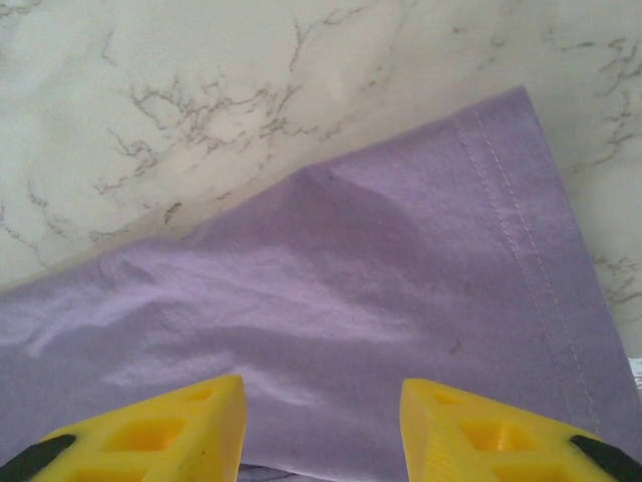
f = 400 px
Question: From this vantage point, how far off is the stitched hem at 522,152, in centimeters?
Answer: 12.2

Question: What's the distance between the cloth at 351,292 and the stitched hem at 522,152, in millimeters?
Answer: 81

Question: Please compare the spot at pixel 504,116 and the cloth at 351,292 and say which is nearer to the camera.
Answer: spot at pixel 504,116

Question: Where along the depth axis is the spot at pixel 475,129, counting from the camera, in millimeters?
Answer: 124

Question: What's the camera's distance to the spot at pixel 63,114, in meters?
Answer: 0.216

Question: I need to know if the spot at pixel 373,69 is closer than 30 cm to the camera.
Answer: yes

